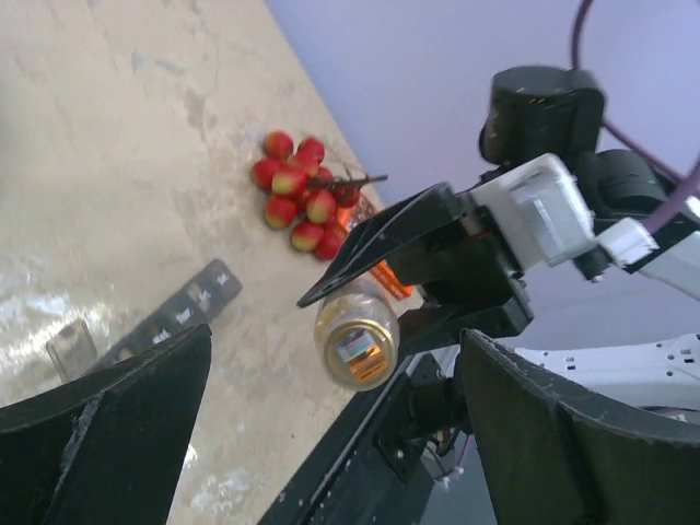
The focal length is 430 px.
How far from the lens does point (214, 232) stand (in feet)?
1.476

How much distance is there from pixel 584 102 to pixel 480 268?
0.122m

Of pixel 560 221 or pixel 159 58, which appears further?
pixel 159 58

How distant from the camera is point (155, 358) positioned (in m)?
0.109

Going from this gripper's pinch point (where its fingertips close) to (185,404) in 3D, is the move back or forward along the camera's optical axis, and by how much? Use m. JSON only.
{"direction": "back", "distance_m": 0.023}

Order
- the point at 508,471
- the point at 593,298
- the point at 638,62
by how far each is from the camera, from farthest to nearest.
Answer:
the point at 593,298 > the point at 638,62 > the point at 508,471

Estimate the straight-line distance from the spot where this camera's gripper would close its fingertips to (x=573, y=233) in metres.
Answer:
0.126

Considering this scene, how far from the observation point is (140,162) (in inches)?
16.29

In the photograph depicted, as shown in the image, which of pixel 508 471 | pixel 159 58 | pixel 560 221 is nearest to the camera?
pixel 508 471

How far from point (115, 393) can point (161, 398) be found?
0.023 meters

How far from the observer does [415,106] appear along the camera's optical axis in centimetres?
72.4

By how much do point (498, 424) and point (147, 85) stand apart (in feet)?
1.629

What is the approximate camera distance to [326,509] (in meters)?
0.415

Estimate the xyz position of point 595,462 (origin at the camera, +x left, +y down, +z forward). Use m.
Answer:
(-0.038, 0.031, 0.067)

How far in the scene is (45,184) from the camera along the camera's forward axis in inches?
13.37

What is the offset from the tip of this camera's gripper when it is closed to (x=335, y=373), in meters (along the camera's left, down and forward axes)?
(0.003, 0.030, 0.068)

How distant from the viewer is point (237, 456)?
37.2 cm

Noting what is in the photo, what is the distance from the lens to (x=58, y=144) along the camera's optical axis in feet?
1.180

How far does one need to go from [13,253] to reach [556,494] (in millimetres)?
368

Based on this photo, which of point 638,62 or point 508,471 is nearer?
point 508,471

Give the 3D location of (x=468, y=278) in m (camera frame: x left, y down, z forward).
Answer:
(-0.071, 0.008, 0.270)

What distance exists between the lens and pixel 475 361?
0.131m

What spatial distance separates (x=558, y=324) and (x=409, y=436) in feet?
1.249

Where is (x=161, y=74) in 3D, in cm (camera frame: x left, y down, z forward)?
(22.2, -21.6, 47.8)

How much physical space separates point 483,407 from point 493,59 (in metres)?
0.659

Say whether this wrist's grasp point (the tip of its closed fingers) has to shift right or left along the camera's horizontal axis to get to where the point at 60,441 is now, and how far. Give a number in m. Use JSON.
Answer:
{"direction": "left", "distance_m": 0.042}

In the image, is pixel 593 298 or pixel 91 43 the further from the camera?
pixel 593 298
